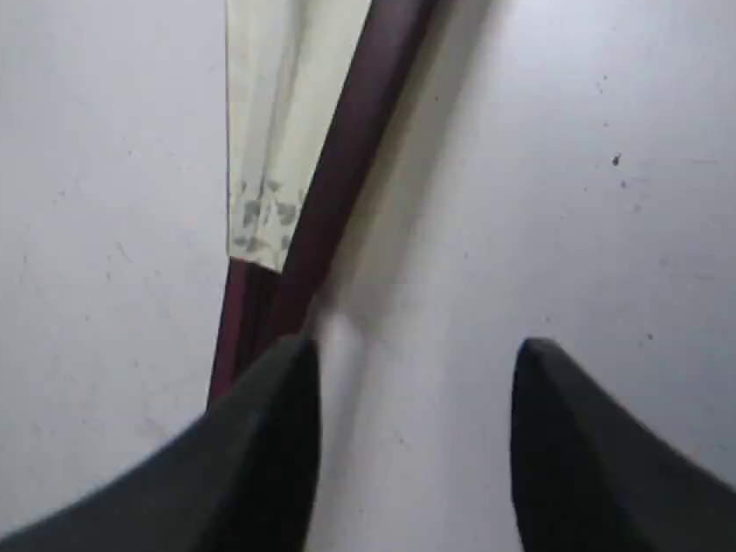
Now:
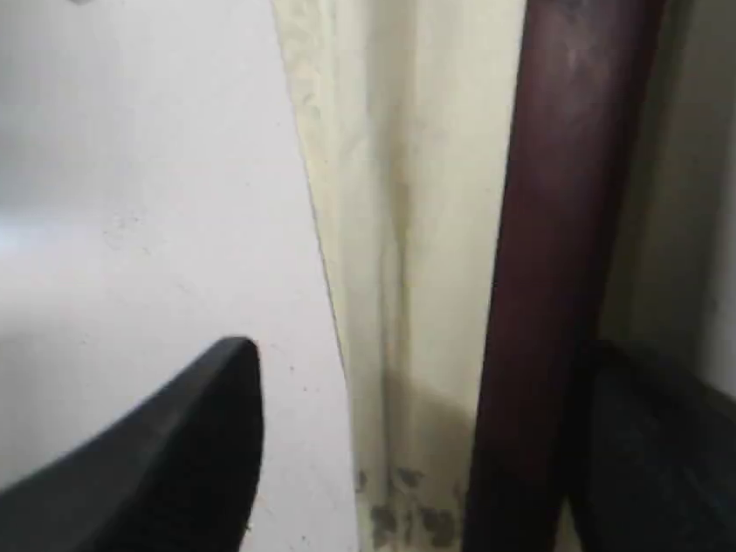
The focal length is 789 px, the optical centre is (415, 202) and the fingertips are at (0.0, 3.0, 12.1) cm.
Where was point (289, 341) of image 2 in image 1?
[174, 138]
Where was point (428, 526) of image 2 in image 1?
[279, 212]
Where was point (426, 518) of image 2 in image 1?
[279, 208]
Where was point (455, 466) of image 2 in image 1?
[302, 178]
